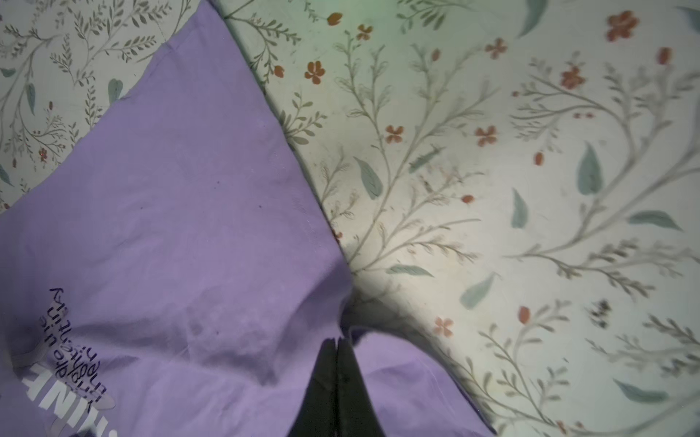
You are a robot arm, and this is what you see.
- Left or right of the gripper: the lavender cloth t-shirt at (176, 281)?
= left
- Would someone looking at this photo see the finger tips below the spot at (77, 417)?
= no
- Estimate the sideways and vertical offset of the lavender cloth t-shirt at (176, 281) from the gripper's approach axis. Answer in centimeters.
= left 15; down 7
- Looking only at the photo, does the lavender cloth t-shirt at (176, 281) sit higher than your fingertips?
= yes
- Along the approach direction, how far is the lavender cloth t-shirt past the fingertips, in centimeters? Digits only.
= 12
